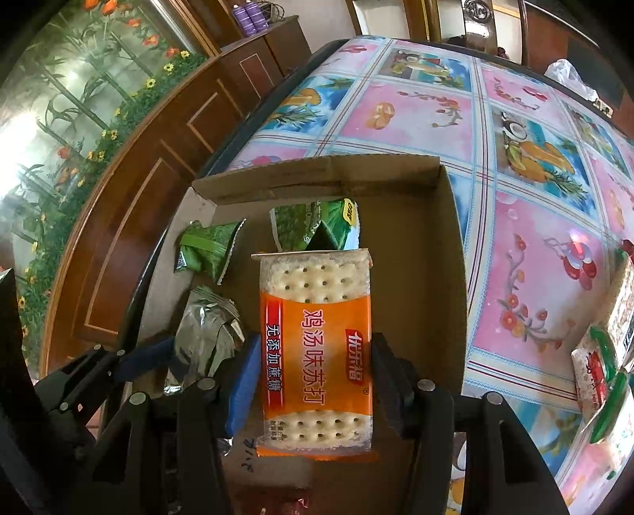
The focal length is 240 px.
The cardboard box at pixel <317, 170> — depth?
Answer:
158 millimetres
How far into the scene is the cracker pack at pixel <317, 340>, counting from the camera?
Answer:
109 millimetres
Taking depth into account, what's the distance between the cardboard box at pixel <317, 170> and the cracker pack at pixel <317, 340>?
Answer:
114 millimetres
